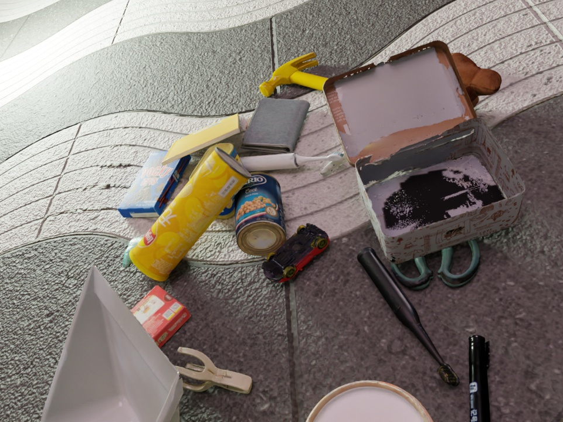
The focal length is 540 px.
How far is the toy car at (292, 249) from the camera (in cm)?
76.3
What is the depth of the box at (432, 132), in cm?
70.7
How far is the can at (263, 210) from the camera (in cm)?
81.4
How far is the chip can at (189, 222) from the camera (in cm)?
81.2
